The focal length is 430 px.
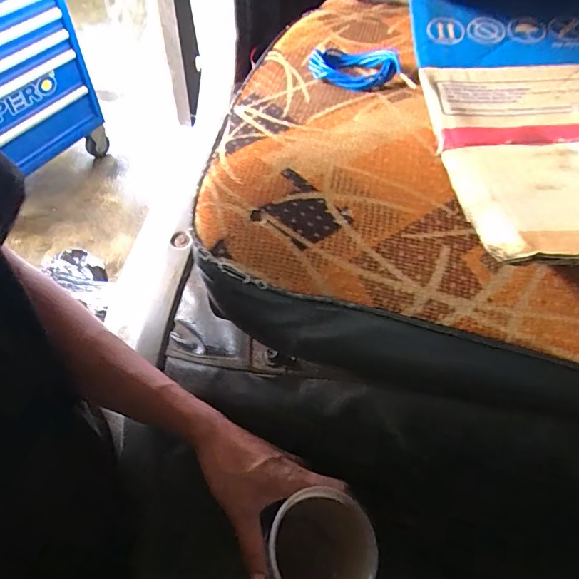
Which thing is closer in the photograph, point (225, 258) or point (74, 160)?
point (225, 258)

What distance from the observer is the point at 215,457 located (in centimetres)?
40.3

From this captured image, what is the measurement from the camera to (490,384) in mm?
286

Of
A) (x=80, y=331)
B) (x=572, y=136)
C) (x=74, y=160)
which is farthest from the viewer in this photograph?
(x=74, y=160)

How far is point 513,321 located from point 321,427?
260 millimetres

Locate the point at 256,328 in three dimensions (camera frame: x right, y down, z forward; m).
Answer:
(-0.023, 0.027, 0.298)

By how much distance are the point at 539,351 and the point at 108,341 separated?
0.37 meters

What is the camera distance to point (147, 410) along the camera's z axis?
418 mm

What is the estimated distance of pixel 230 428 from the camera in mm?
422

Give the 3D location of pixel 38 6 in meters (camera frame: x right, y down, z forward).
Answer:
(-0.945, -1.069, 1.605)

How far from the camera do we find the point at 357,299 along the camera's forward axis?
27.2 centimetres

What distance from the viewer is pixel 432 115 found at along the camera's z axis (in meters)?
0.36

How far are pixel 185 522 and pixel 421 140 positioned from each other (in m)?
0.50

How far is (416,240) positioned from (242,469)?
0.27 meters

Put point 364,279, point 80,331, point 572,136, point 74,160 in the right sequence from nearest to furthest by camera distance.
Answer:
point 364,279
point 572,136
point 80,331
point 74,160

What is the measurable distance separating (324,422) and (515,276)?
259mm

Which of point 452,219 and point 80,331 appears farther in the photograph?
point 80,331

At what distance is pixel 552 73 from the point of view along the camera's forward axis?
0.39m

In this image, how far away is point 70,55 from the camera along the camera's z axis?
1759mm

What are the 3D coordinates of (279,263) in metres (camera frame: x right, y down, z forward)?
(-0.006, -0.017, 0.283)

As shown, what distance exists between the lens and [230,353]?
45.7 centimetres

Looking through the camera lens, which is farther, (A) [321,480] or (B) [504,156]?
(A) [321,480]

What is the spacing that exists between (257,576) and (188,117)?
1063 mm
